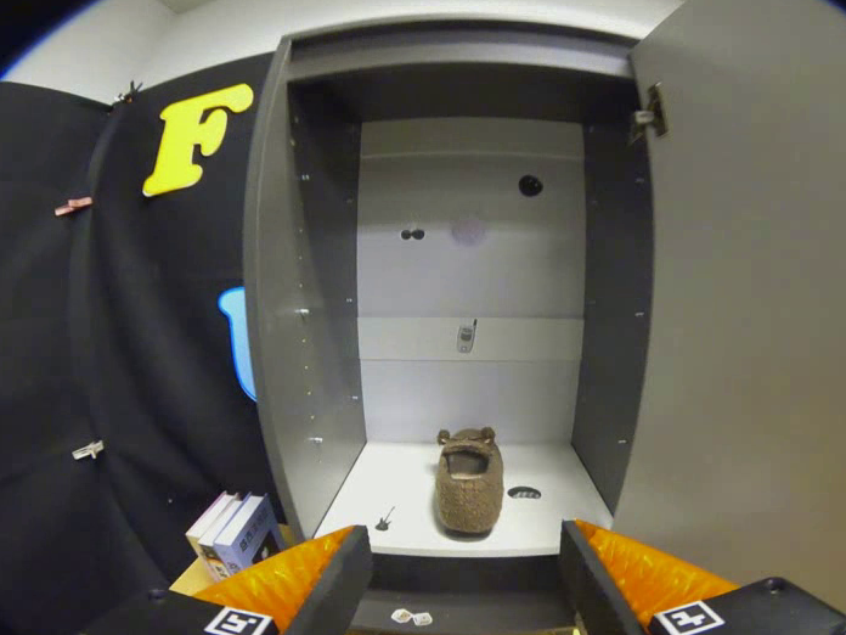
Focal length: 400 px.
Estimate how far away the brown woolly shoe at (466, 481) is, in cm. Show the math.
True span ~ 6.6 cm
Opposite edges: (438, 481), (502, 481)
Apparent span = 502 - 438 = 64 px
Distance from the camera = focal length * true span / apparent span = 400 * 6.6 / 64 = 41.2 cm
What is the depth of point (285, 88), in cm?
27.9
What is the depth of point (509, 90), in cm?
38.2
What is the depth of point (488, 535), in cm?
39.4
